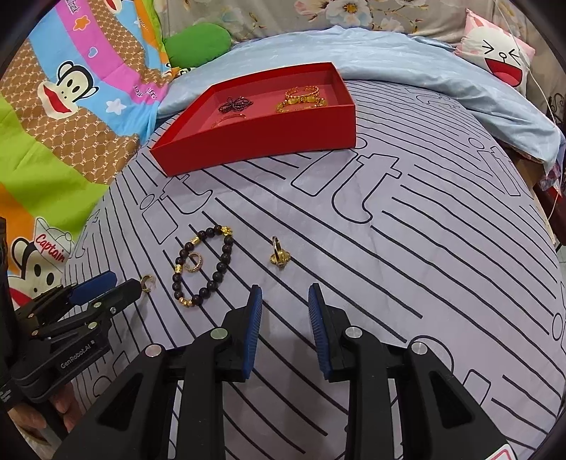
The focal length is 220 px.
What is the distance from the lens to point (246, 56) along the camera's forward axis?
0.547 meters

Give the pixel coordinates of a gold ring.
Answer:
(278, 252)

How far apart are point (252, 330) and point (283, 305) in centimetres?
5.5

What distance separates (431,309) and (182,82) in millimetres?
787

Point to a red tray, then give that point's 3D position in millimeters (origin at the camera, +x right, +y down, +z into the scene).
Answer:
[255, 142], at (-30, -99, 210)

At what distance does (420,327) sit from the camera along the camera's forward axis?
0.359 ft

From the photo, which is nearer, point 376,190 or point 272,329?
point 272,329

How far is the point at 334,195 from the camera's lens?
0.180 m

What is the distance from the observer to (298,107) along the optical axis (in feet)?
0.952

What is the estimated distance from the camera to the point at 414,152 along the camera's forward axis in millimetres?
190

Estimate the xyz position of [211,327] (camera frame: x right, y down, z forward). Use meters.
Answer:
(-0.051, 0.063, 0.141)

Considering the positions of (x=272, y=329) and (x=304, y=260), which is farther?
(x=304, y=260)

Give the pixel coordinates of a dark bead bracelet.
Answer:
[203,264]

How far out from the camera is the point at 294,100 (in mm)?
297

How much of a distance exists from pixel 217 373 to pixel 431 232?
0.164 meters

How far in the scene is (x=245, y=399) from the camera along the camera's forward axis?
10.8 cm

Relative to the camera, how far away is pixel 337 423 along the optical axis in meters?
0.089

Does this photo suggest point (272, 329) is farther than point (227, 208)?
No

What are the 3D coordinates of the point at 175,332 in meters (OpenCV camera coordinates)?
(-0.083, 0.072, 0.142)

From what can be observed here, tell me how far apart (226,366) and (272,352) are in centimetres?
6.5
